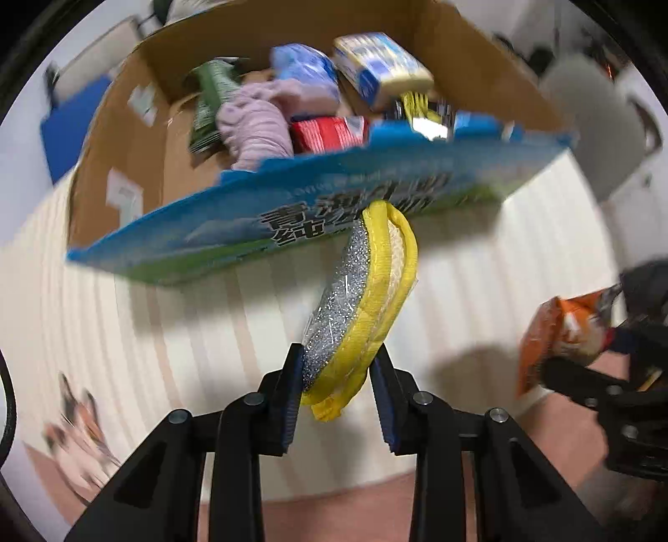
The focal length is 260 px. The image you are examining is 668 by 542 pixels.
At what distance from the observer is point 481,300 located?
0.190 metres

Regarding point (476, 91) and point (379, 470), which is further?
point (476, 91)

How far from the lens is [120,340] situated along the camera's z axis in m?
0.168

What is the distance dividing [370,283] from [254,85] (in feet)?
0.645

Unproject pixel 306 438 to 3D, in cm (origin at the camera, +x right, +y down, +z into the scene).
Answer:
(-2.3, 11.8, 16.5)

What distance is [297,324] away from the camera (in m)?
0.180

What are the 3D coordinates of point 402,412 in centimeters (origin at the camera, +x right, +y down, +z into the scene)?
(2.1, 4.3, 7.3)

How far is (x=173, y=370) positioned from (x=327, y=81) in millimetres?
281

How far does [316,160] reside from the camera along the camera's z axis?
8.0cm

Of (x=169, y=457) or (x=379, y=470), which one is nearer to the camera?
(x=169, y=457)

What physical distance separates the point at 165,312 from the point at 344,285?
16.4cm

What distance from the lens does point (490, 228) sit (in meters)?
0.202

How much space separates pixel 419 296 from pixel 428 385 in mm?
70

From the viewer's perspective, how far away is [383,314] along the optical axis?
0.320 ft

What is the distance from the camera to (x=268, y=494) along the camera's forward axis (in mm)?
153

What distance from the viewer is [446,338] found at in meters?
0.183
